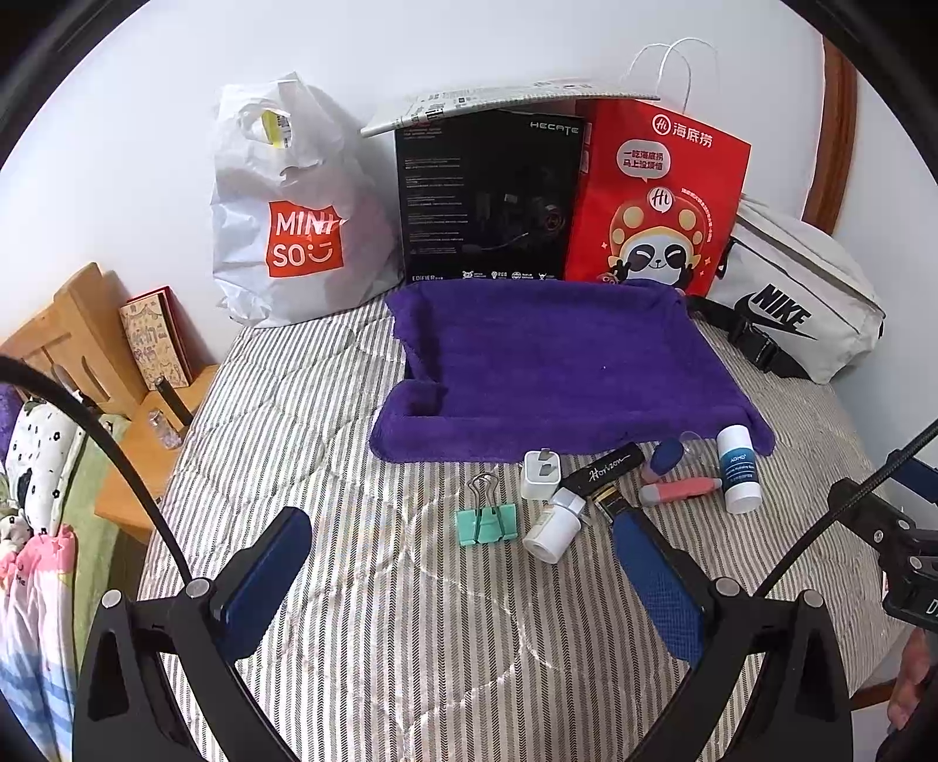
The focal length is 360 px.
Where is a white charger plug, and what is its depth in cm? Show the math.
Position in the image: (541, 475)
Edges: (520, 474), (561, 476)
Size in the image = sqrt((561 - 520)**2 + (476 - 474)**2) = 41 px
Physical size ~ 2.9 cm
Depth = focal length * physical size / size in the image = 360 * 2.9 / 41 = 25.5 cm
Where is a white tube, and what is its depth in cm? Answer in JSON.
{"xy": [554, 531], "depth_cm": 21.8}
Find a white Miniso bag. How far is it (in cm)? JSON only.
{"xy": [294, 217], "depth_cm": 30.0}
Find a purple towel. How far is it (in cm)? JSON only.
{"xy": [563, 376], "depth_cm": 34.0}
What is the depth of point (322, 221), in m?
0.30
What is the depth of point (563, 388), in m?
0.33
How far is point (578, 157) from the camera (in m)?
0.32
